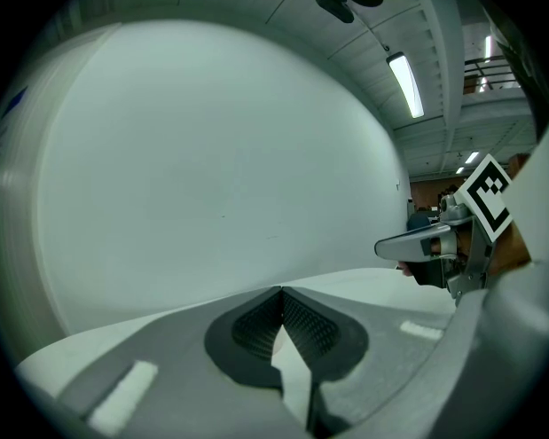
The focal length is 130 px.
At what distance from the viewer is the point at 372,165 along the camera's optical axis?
0.935 meters

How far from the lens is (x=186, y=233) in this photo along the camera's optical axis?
1.055ft

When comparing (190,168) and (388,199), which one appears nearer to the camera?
(190,168)

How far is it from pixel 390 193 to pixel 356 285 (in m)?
1.451

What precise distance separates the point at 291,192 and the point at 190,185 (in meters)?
0.337

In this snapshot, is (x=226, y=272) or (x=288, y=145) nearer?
(x=226, y=272)

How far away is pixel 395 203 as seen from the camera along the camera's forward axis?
131.8 cm

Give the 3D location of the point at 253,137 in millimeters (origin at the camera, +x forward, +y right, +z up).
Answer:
(415, -74, 279)

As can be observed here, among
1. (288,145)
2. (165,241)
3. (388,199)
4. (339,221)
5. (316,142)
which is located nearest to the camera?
(165,241)

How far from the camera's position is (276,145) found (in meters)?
0.462

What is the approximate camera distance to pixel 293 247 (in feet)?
1.629

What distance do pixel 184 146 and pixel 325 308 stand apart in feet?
1.485

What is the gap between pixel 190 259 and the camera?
32.4cm

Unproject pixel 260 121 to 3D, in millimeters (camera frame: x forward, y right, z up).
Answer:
(427, -54, 358)

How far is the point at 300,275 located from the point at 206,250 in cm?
36.6

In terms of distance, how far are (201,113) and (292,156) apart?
35.4 cm

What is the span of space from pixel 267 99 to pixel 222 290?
2.355 ft

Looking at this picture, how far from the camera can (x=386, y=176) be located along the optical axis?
114.6cm

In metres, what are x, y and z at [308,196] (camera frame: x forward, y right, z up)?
(0.538, 0.139, 0.096)

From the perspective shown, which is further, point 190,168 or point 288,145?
point 288,145

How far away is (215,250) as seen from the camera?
359 millimetres

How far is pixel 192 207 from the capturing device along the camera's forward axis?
0.330 meters

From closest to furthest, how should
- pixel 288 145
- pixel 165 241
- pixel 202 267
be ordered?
pixel 165 241
pixel 202 267
pixel 288 145
